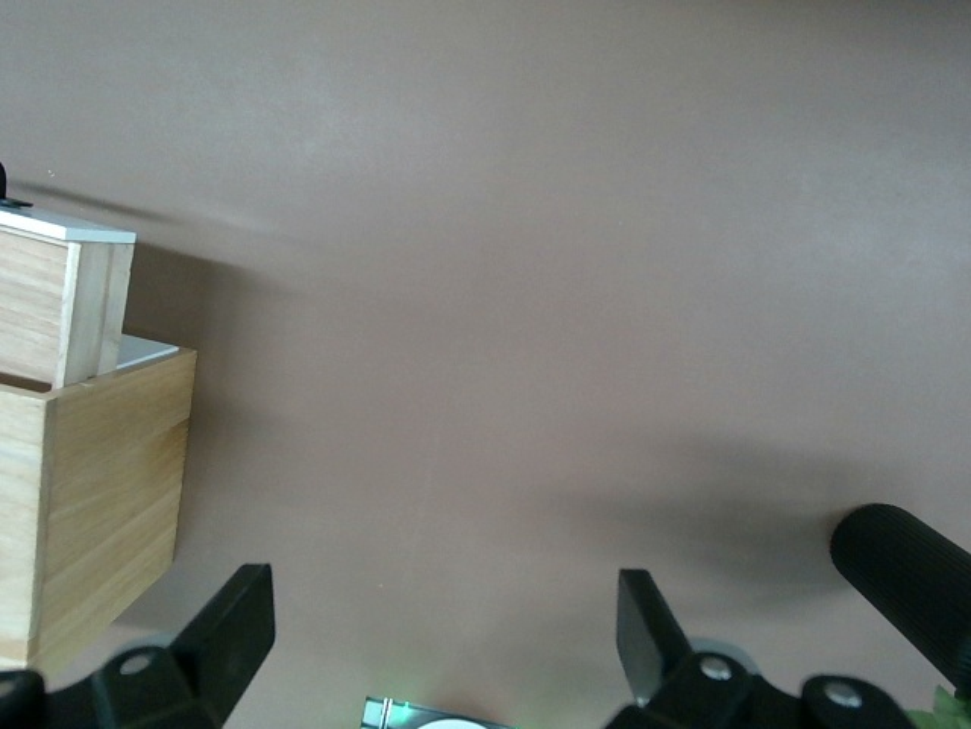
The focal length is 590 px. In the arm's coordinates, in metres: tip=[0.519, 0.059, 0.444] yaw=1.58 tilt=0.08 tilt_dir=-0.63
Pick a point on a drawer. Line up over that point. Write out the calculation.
Drawer: at (61, 296)
Where the gripper would land: (493, 350)
Error right in the picture ≈ -0.310 m
Error up in the picture ≈ 0.066 m
Picture right, in the arm's axes = (cos(yaw), sin(yaw)) = (cos(1.58), sin(1.58)) = (-0.009, 1.000)
Picture up, in the arm's axes = (-sin(yaw), cos(yaw)) = (-1.000, -0.009)
Move = error right × picture right + error up × picture up = -0.310 × (-0.009, 1.000) + 0.066 × (-1.000, -0.009) = (-0.063, -0.311) m
New position = tip + move = (0.519, 0.059) + (-0.063, -0.311) = (0.456, -0.252) m
Distance to move = √((-0.063)² + (-0.311)²) = 0.317 m
Lined up before moving (within 0.02 m)? 0.317 ≥ 0.02, so no
